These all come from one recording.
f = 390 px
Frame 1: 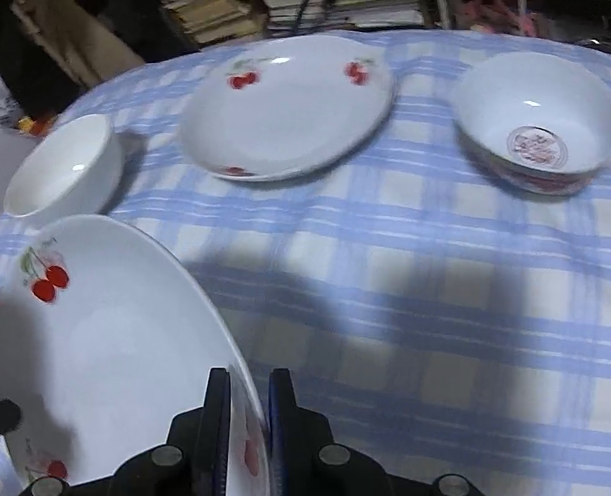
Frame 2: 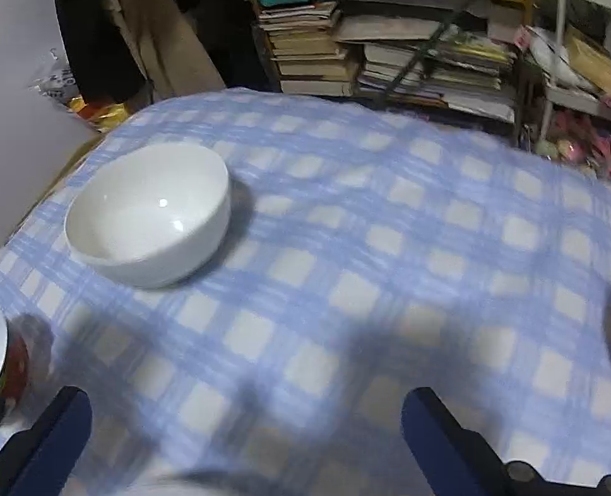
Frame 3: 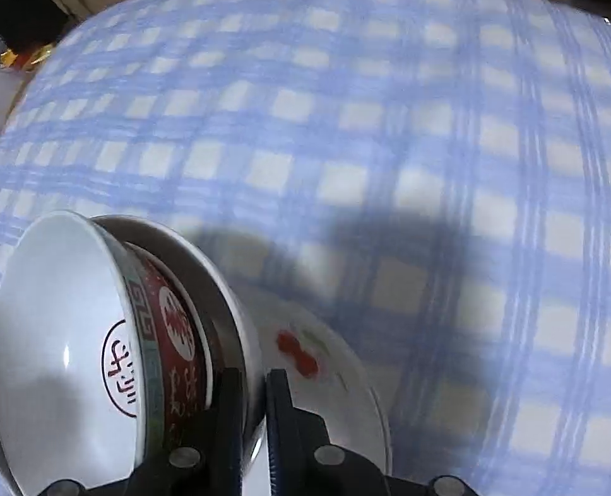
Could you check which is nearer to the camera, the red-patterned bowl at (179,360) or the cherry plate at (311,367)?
Pretty sure it's the red-patterned bowl.
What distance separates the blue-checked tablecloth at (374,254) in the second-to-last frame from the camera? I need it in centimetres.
It's about 28.0 centimetres away.
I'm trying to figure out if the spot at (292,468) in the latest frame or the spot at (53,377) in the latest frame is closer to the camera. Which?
The spot at (292,468) in the latest frame is closer.
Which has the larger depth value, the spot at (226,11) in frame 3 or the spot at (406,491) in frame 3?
The more distant is the spot at (226,11) in frame 3.
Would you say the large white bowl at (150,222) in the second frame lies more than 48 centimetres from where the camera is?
No
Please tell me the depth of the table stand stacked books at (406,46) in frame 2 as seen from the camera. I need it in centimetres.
Depth: 84.6 centimetres.
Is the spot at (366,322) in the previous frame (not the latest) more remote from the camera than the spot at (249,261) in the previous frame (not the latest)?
No
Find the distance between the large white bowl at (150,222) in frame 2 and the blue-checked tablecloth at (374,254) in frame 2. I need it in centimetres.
19.7 centimetres
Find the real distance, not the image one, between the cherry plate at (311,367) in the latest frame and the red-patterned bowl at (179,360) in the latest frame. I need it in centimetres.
Estimated: 10.2 centimetres.
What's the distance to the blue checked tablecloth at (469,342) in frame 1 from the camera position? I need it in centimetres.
It's roughly 19.9 centimetres from the lens.
